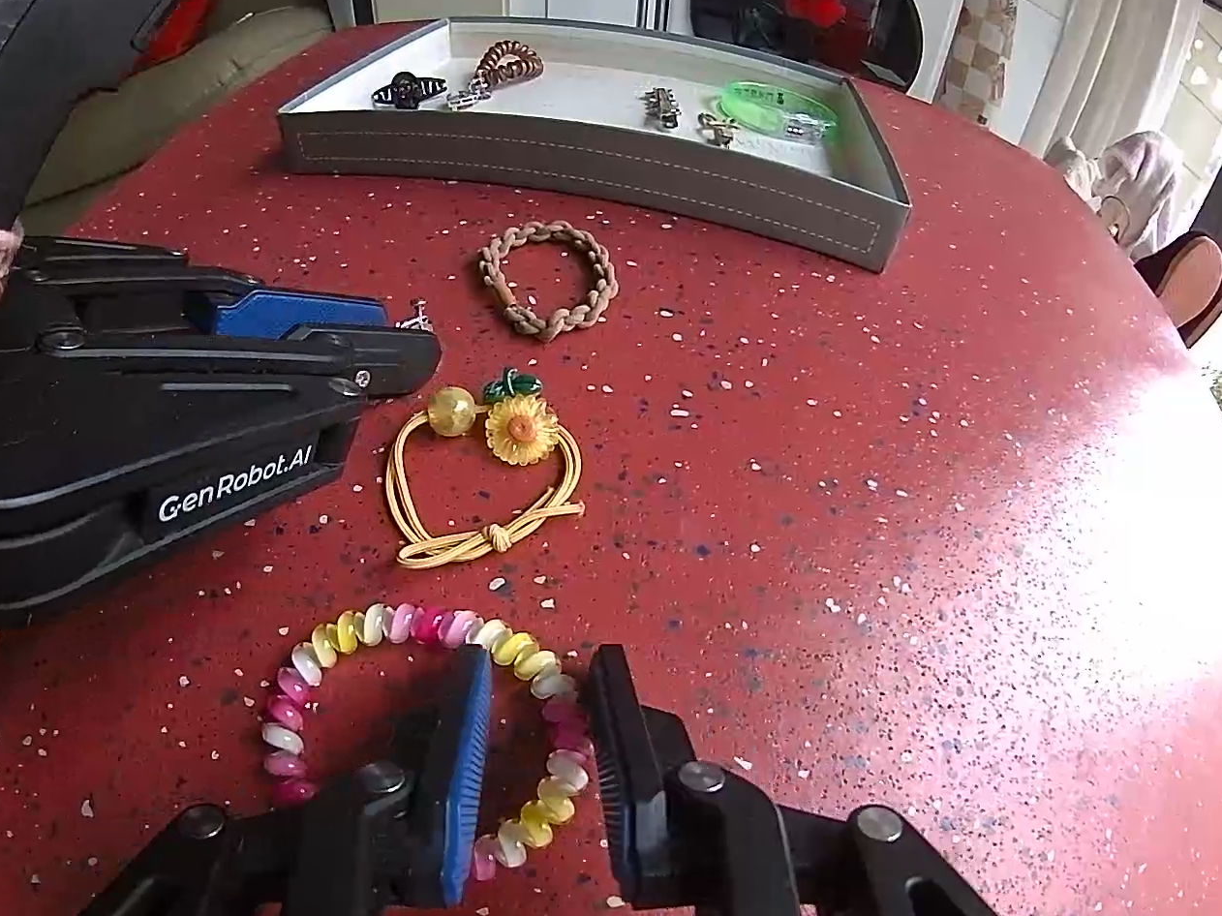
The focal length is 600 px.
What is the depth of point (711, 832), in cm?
6.8
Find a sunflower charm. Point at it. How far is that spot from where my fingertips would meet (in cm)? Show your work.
Where the fingertips would meet: pixel (540, 680), depth ≈ 12.9 cm
Sunflower charm: pixel (522, 425), depth ≈ 15.3 cm
Ahead = object depth − fingertip depth = 15.3 − 12.9 = 2.4 cm
Right of the fingertips ≈ -0.5 cm
Down from the fingertips ≈ -6.0 cm
Straight-line distance = √(ahead² + right² + down²) = √(2.4² + (-0.5)² + (-6.0)²) = 6.5 cm
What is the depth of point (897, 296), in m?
0.202
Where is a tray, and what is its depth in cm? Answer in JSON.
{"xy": [576, 132], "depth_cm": 20.0}
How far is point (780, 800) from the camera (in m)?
0.114
